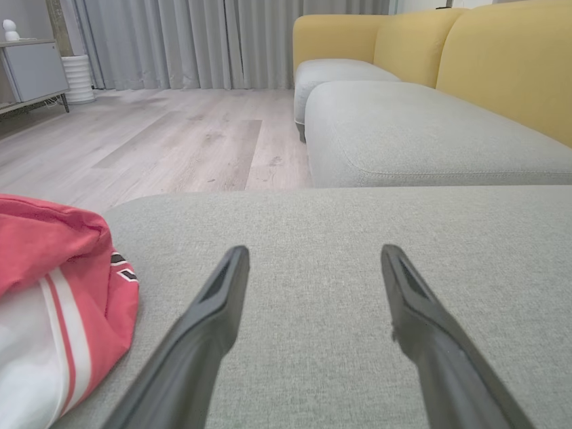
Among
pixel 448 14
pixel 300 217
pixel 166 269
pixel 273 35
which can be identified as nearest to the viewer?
pixel 166 269

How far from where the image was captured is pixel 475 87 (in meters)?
1.189

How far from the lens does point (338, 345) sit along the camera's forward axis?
0.214m

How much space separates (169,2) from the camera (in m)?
3.273

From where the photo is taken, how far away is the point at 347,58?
2.655m

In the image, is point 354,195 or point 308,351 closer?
point 308,351

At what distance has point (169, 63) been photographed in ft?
11.545

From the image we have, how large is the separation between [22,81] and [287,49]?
7.433 ft

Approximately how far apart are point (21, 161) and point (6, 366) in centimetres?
195.1

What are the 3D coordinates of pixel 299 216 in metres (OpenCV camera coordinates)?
(0.016, 0.002, 0.373)

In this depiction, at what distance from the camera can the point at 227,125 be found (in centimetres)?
224.1

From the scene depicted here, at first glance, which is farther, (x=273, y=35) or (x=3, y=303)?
(x=273, y=35)

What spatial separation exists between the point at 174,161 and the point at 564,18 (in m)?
1.544

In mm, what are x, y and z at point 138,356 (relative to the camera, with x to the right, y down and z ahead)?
(-97, 94, 220)

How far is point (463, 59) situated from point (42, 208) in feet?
4.910

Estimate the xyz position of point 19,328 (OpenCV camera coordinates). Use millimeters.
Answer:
(-148, 64, 188)

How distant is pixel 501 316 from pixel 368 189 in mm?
259

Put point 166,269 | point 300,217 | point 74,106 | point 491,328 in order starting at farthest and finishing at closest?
point 74,106 → point 300,217 → point 166,269 → point 491,328

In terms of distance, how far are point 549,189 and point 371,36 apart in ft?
8.380

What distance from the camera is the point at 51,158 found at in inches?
68.73

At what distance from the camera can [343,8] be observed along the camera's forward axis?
129.34 inches

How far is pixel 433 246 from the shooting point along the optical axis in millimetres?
301

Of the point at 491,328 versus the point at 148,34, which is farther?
the point at 148,34
